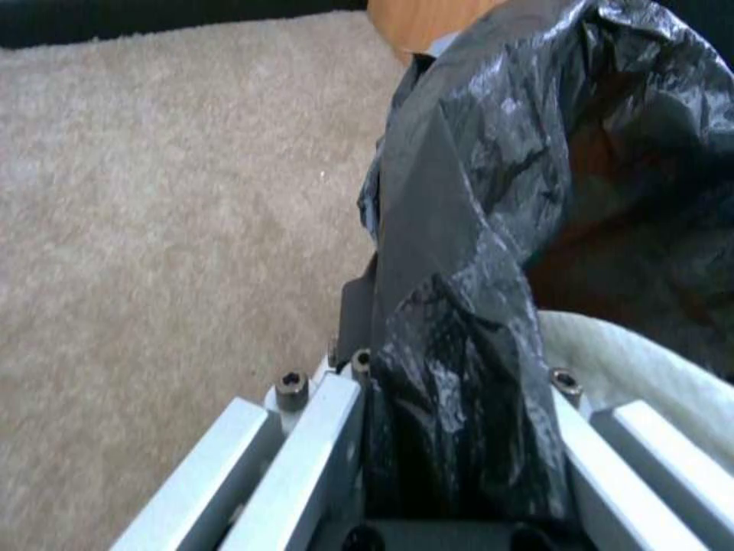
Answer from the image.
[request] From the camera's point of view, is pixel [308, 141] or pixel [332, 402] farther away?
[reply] pixel [308, 141]
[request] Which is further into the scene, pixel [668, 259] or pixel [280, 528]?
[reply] pixel [668, 259]
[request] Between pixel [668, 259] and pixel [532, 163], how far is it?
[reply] 0.13 meters
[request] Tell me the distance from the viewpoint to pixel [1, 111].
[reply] 0.43 meters
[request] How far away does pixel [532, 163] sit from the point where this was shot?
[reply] 0.11 meters
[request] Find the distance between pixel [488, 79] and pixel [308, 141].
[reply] 0.48 meters
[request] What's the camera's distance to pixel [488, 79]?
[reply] 0.11 meters
